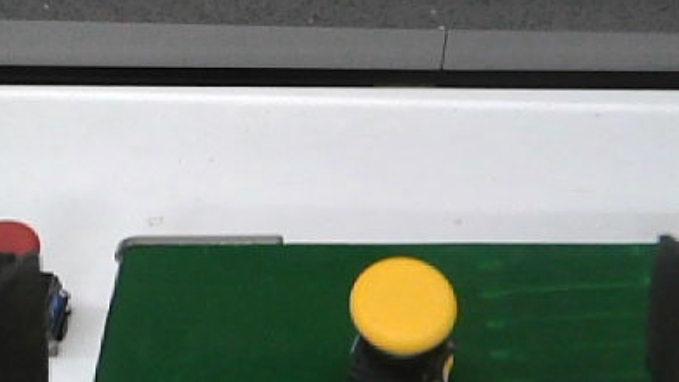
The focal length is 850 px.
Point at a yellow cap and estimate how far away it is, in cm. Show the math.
Pixel: (402, 301)
Opposite edges: (353, 322), (452, 289)
Size in the image = sqrt((452 - 353)^2 + (322 - 289)^2) = 104 px
Physical size: about 3.9 cm
Depth = focal length * physical size / size in the image = 850 * 3.9 / 104 = 31.9 cm
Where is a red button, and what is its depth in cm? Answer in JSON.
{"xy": [0, 237], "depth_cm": 40.5}
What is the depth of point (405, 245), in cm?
41.2
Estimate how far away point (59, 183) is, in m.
0.52
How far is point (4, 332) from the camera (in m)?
0.09
